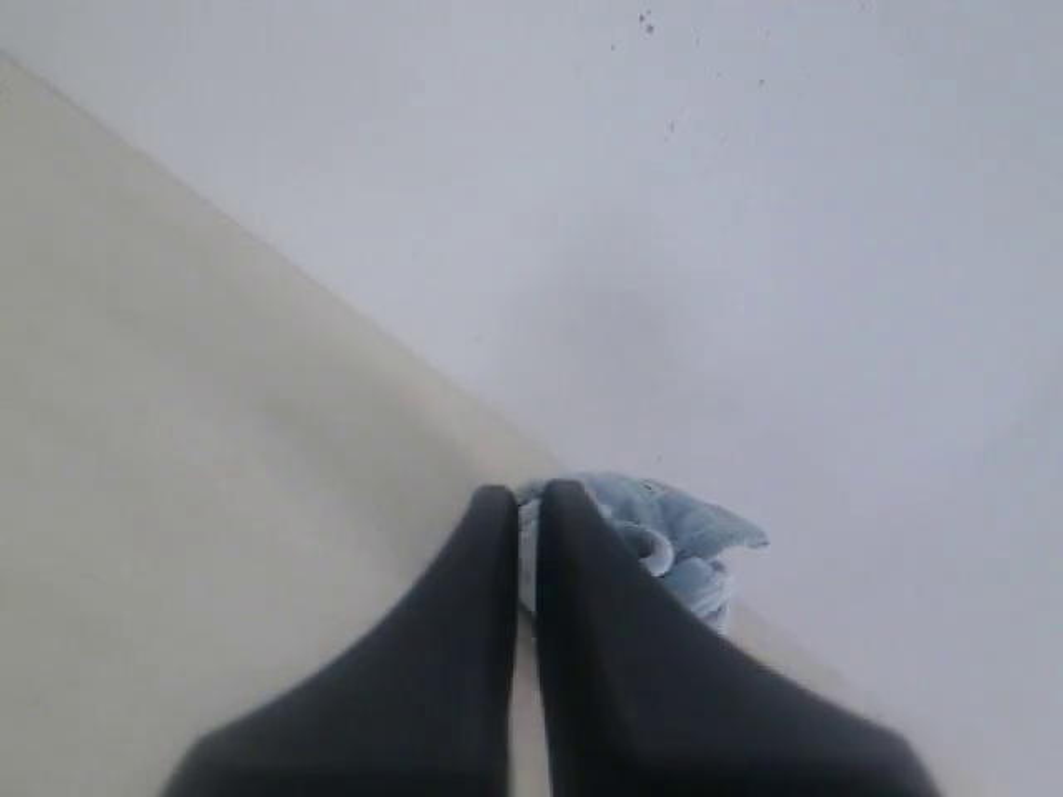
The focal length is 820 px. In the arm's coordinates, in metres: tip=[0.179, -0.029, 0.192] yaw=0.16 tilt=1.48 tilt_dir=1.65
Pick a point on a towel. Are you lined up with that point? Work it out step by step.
Towel: pixel (665, 535)
Going straight down, the gripper lands: below the image
Gap right in the image ≈ 0.249 m
Gap up in the image ≈ 0.343 m
Image right, in the arm's axes = (cos(yaw), sin(yaw)) = (cos(0.16), sin(0.16)) = (0.987, 0.159)
Image up, in the arm's axes = (-sin(yaw), cos(yaw)) = (-0.159, 0.987)
Move = gap right × image right + gap up × image up = 0.249 × (0.987, 0.159) + 0.343 × (-0.159, 0.987) = (0.191, 0.378) m
Target = tip + move = (0.179, -0.029) + (0.191, 0.378) = (0.370, 0.349) m
Length of the move = √(0.191² + 0.378²) = 0.424 m
Lined up (within 0.02 m)? 0.424 ≥ 0.02, so no
